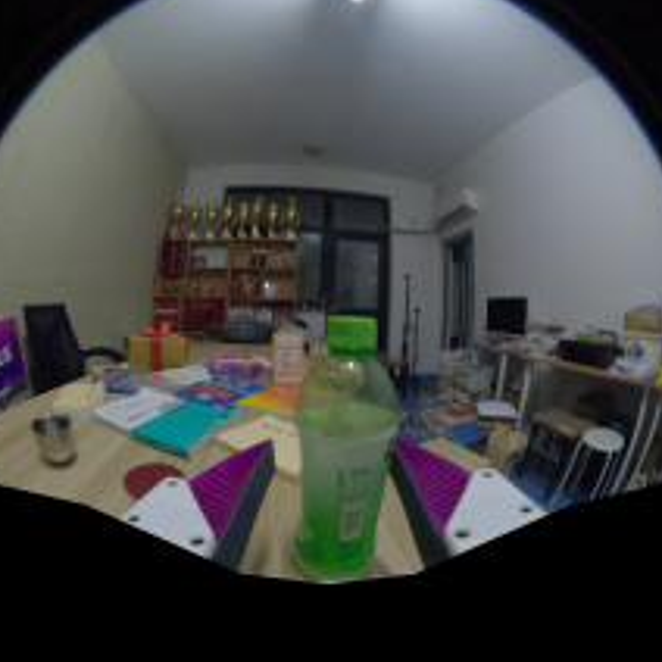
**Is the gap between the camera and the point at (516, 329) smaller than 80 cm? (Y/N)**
N.

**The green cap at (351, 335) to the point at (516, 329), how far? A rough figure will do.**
I'd say 248 cm.

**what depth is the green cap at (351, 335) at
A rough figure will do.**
About 12 cm.

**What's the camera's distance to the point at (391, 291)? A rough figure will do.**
That's 358 cm.

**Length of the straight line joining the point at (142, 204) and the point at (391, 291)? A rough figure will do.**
It comes to 328 cm.

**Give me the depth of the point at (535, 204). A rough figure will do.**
Approximately 161 cm.

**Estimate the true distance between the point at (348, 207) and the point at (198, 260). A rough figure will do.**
Roughly 208 cm in a straight line.

